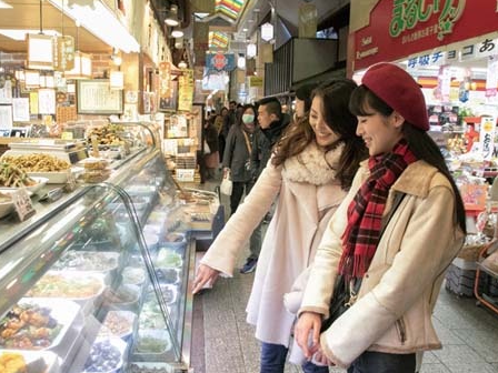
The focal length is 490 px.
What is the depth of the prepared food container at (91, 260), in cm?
231.8
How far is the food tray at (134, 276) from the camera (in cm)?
275.1
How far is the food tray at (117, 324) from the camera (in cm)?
235.4
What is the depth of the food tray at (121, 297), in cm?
249.4
